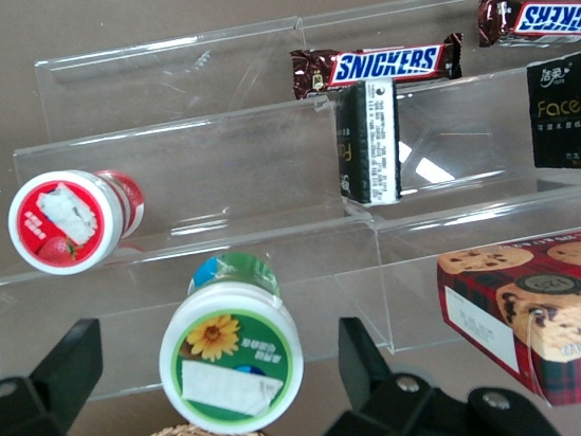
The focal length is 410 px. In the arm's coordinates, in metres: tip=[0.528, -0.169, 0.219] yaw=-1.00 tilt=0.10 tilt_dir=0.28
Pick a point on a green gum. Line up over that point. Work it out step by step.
Green gum: at (231, 356)
Going straight down, the gripper lands at: (221, 322)
Offset right in the picture ≈ 0.004 m
Offset up in the picture ≈ -0.011 m
Picture right, in the arm's axes = (cos(yaw), sin(yaw)) = (cos(-1.00), sin(-1.00)) = (0.540, -0.841)
Picture up, in the arm's axes = (-sin(yaw), cos(yaw)) = (0.841, 0.540)
Move = offset right * picture right + offset up * picture up = 0.004 * (0.540, -0.841) + (-0.011) * (0.841, 0.540) = (-0.007, -0.009) m
Goal = tip + move = (0.528, -0.169) + (-0.007, -0.009) = (0.521, -0.178) m
Length of the move = sqrt((-0.007)^2 + (-0.009)^2) = 0.011 m
Lined up before moving (within 0.02 m)? 0.011 < 0.02, so yes
